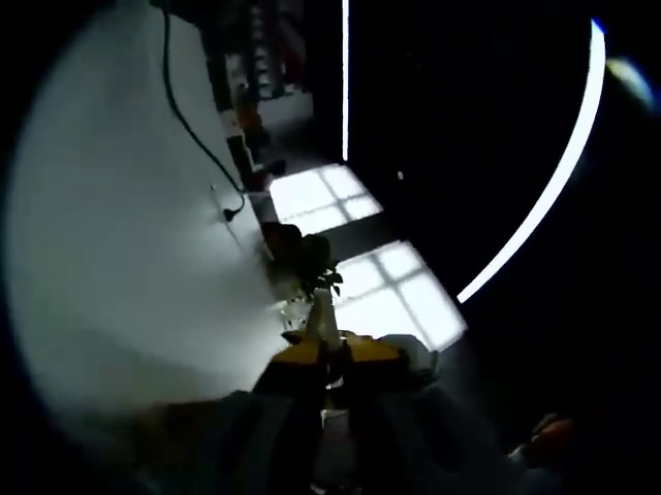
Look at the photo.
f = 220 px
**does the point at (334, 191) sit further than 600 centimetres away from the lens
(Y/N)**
N.

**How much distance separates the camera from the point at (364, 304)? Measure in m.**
2.695 metres.

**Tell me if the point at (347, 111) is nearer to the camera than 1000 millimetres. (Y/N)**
N.

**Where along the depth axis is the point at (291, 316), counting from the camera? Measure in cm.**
95.6 centimetres.

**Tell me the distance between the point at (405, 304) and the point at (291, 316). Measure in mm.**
2104 millimetres.

